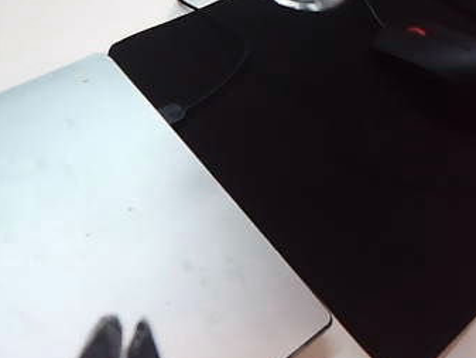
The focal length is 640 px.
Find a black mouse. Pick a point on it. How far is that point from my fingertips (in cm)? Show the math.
Where the fingertips would meet: pixel (125, 344), depth ≈ 9.5 cm
Black mouse: pixel (454, 71), depth ≈ 45.7 cm
Forward = object depth − fingertip depth = 45.7 − 9.5 = 36.2 cm
Right of the fingertips ≈ 19.8 cm
Down from the fingertips ≈ -4.9 cm
Distance = √(forward² + right² + down²) = √(36.2² + 19.8² + (-4.9)²) = 41.6 cm
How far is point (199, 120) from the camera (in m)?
0.43
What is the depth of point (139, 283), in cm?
33.8
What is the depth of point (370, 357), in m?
0.34
